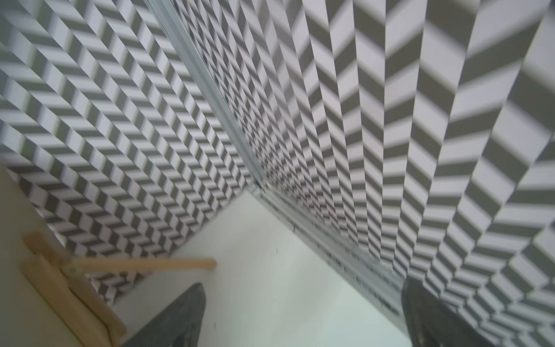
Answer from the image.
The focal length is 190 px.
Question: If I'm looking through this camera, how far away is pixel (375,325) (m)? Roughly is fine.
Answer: ~0.29 meters

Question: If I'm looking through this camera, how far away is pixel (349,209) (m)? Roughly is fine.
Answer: ~0.33 meters

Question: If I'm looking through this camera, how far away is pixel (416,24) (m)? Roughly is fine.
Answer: ~0.12 meters

